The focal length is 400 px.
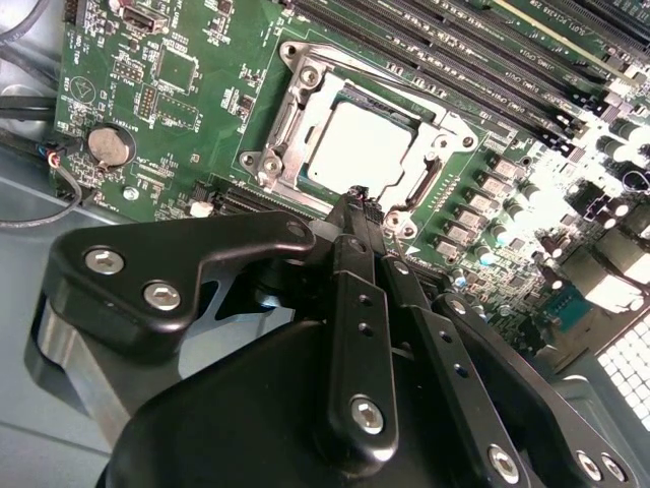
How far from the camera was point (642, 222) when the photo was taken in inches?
7.93

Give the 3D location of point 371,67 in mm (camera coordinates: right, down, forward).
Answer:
(21, -78, 178)

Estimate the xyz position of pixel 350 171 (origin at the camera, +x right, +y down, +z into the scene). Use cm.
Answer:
(1.3, -3.5, 19.8)

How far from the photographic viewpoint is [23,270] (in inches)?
6.80

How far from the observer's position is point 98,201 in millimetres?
222

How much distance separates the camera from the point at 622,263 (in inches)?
7.90

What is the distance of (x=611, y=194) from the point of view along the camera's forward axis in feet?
0.644

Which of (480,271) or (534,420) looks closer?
(534,420)

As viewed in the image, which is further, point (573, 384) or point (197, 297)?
point (573, 384)

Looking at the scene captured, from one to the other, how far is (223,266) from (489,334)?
0.242 feet

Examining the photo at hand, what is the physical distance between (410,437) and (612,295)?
0.609 feet

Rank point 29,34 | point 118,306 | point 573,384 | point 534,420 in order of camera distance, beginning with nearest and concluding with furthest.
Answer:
1. point 118,306
2. point 534,420
3. point 29,34
4. point 573,384

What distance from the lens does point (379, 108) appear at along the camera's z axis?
0.611 feet

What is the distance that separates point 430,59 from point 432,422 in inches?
6.04

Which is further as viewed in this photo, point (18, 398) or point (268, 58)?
point (268, 58)

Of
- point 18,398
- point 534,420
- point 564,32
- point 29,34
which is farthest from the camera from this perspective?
point 29,34

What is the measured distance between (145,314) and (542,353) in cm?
23.3

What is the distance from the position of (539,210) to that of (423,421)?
0.174 meters

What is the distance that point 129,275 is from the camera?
0.073 m

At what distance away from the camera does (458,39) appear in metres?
0.171

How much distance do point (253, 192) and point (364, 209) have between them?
7.7 cm

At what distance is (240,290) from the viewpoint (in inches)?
4.21

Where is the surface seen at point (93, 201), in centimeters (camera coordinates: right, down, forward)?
(-12.8, -2.2, 22.2)
